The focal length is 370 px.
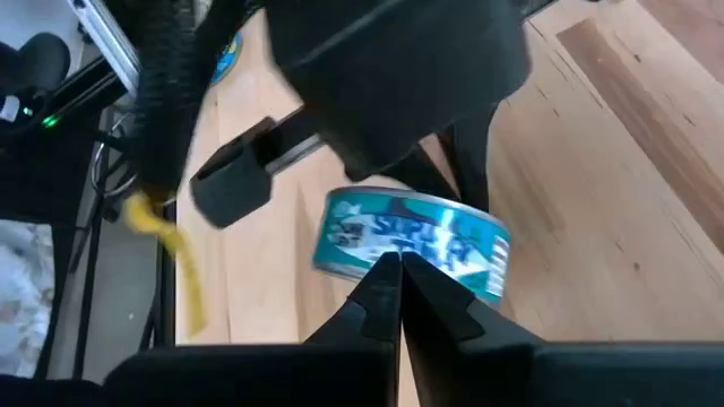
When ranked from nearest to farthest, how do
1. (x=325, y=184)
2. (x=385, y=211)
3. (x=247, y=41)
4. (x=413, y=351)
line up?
(x=413, y=351) → (x=385, y=211) → (x=325, y=184) → (x=247, y=41)

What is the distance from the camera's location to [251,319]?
242 mm

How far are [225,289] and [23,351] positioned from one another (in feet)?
6.557

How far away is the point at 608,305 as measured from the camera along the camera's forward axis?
6.46 inches

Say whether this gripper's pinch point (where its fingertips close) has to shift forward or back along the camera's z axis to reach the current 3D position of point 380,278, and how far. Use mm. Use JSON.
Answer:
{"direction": "back", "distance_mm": 24}

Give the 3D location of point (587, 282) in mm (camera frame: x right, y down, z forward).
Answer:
(102, 36, 171)

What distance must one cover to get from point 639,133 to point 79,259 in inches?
90.71

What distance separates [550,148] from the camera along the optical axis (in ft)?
0.658

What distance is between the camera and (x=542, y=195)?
7.63 inches

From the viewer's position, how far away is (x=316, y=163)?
0.268m

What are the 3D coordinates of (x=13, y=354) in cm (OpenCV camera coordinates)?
(-150.9, 63.5, 154.0)

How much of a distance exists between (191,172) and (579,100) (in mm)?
306

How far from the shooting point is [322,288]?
0.228 metres

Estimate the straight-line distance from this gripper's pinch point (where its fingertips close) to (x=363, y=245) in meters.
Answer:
0.026

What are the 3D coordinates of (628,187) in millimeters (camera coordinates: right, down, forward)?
(127, -8, 178)

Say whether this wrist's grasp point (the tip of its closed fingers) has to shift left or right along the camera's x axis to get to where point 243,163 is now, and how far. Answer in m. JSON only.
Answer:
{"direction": "left", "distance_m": 0.057}

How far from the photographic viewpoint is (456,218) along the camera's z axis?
13.2 centimetres

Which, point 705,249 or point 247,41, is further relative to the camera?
point 247,41

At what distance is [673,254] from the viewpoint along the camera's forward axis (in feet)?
0.527

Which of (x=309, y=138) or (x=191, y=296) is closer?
(x=309, y=138)

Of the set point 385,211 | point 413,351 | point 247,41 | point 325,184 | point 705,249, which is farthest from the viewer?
point 247,41

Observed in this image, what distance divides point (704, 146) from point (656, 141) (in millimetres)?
18

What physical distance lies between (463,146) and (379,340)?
0.353 feet

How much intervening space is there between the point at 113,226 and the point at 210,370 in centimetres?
216.4

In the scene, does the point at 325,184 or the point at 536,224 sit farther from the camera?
the point at 325,184

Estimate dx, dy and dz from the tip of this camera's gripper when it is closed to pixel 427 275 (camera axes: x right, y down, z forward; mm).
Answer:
(3, -2, -22)

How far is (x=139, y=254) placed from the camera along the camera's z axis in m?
1.628
